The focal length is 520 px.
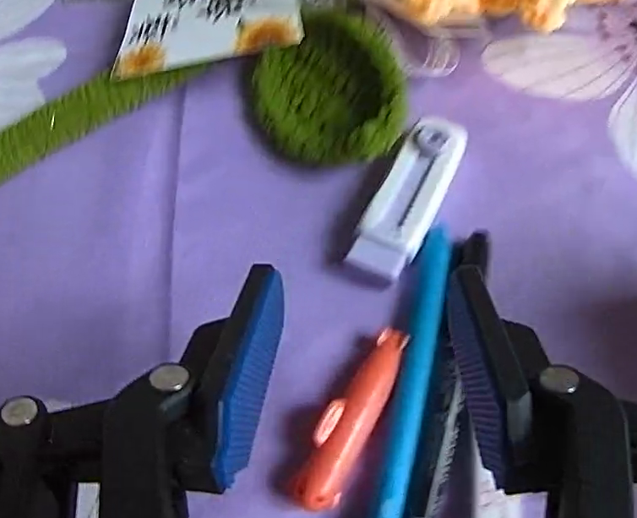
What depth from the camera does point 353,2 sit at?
21.6 cm

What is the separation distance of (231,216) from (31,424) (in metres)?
0.144

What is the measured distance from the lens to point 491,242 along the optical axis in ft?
0.656

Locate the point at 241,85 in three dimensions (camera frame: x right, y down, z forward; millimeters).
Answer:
(-39, -84, 244)

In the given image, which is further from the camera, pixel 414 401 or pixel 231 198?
pixel 231 198

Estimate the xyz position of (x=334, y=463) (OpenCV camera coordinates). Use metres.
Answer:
(0.003, 0.064, 0.154)

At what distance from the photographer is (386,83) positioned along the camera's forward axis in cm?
20.0

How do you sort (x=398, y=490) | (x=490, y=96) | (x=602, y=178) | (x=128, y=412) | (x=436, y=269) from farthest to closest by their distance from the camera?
(x=490, y=96) → (x=602, y=178) → (x=436, y=269) → (x=398, y=490) → (x=128, y=412)

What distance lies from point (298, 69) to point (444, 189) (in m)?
0.089

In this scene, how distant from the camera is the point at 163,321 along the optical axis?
7.48 inches

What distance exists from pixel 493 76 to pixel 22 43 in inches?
11.39

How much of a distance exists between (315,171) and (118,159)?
0.306 ft

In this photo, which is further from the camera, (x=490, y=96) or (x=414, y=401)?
(x=490, y=96)

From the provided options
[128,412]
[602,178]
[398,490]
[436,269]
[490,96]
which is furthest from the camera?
[490,96]

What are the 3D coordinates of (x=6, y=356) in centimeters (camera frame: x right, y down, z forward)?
(-12.7, 4.6, 18.3)

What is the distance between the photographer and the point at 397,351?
17.4 centimetres

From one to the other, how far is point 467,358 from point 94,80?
20.6 cm

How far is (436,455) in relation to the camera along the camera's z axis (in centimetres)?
15.7

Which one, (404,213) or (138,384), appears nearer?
(138,384)

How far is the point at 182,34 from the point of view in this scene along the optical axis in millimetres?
221

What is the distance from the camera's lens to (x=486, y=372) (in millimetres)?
84

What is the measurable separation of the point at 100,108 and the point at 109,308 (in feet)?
0.310

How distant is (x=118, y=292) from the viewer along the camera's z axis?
196 mm
